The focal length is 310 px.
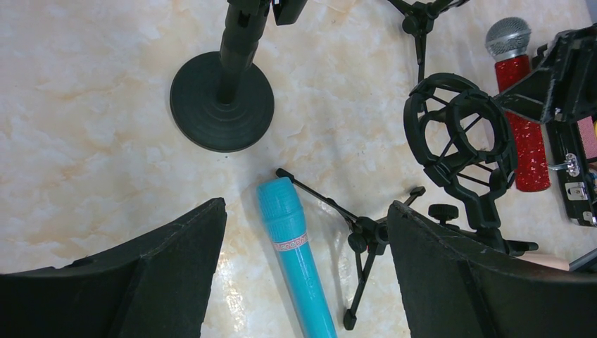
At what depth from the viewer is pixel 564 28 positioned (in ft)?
1.805

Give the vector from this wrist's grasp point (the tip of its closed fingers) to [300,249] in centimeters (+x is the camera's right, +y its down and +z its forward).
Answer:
(-0.3, 6.2, 15.9)

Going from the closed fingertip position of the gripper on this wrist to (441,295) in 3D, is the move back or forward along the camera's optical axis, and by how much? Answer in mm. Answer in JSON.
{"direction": "back", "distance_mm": 61}

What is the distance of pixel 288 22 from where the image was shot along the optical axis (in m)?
0.149

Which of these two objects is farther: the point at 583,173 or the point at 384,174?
the point at 583,173

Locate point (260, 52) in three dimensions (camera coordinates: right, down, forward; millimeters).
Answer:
(-51, -137, 356)

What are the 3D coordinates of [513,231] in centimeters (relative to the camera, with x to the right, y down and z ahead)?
(32.0, 9.5, 45.8)

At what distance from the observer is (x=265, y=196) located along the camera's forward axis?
1.002 ft

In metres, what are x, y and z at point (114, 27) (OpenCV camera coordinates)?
(-0.193, -0.144, 0.308)

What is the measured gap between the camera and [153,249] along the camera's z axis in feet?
0.280

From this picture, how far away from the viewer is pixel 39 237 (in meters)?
0.269

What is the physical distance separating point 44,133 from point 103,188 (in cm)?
7.2

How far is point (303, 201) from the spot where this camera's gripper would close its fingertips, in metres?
0.206

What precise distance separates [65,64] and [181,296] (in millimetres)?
305

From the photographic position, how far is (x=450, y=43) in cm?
45.6

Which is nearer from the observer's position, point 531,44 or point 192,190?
point 192,190

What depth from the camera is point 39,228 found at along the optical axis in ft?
0.887

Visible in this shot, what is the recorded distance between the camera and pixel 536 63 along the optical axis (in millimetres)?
497

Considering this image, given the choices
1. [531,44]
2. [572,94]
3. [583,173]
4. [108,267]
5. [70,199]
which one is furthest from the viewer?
[531,44]

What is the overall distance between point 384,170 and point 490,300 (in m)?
0.336

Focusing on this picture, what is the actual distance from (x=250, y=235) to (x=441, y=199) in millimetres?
264

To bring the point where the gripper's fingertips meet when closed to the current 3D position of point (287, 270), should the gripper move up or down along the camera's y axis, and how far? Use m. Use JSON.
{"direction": "down", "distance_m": 0.085}

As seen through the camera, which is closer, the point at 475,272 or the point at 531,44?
the point at 475,272

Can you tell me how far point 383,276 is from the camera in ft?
1.242

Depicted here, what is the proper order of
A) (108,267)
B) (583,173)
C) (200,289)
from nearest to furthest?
(108,267), (200,289), (583,173)

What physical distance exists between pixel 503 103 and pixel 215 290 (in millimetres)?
432

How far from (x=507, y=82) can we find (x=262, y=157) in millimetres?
348
